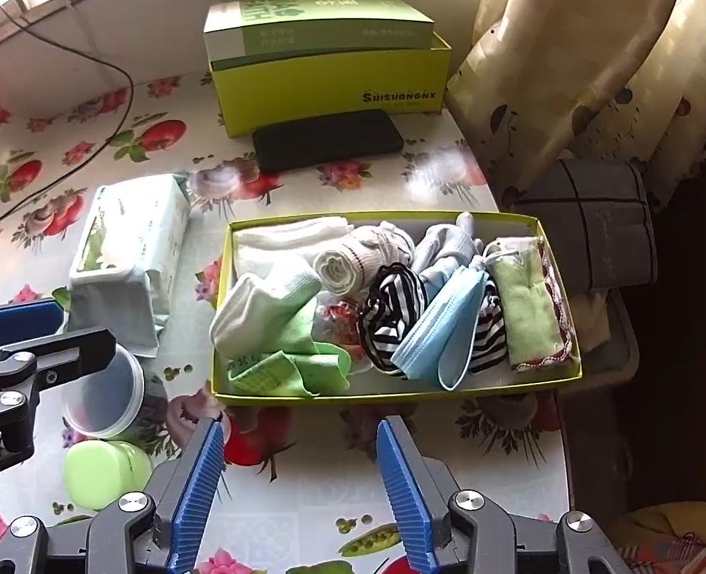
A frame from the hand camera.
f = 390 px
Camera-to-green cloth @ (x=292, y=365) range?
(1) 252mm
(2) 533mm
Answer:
1
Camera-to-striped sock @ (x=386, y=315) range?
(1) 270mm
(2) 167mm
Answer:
1
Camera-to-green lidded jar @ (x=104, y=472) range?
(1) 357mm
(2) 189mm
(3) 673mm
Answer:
2
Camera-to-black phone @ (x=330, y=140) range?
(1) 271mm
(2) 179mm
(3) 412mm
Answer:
3
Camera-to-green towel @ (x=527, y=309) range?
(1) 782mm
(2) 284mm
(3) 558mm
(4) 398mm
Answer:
2
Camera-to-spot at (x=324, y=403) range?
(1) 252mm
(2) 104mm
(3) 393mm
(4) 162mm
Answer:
1
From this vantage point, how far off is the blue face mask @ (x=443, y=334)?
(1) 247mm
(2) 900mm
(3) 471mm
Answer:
1
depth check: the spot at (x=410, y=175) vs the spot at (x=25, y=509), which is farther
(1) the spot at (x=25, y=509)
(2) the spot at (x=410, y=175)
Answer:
2
